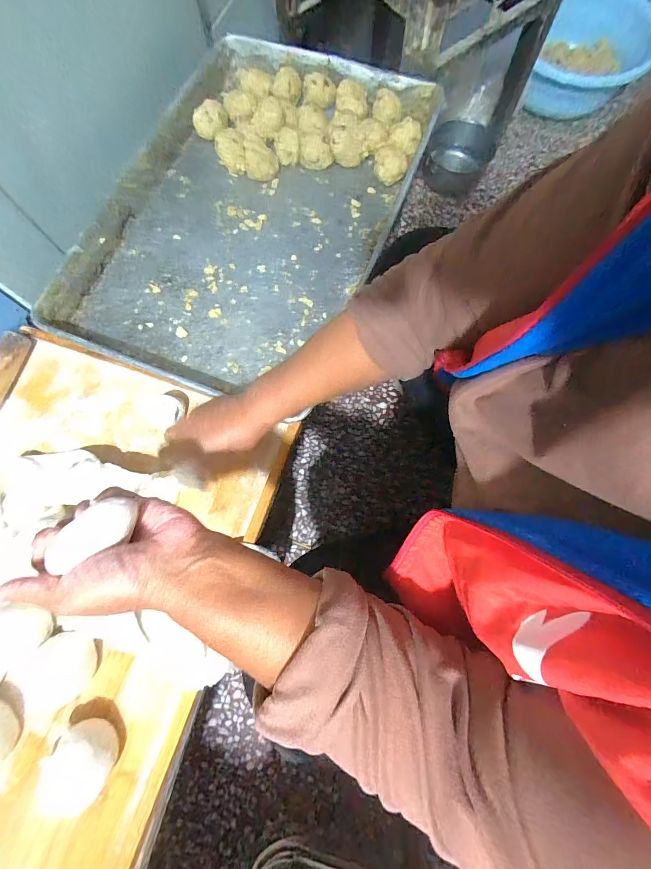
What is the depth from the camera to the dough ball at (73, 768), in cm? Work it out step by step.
Edges: (110, 723), (43, 814)
True span across the view ~ 11.9 cm
Span in pixels = sqrt((110 - 43)**2 + (814 - 723)**2) = 113 px
Focal length ~ 350 px
Distance from the camera = focal length * true span / span in pixels = 350 * 11.9 / 113 = 36.9 cm
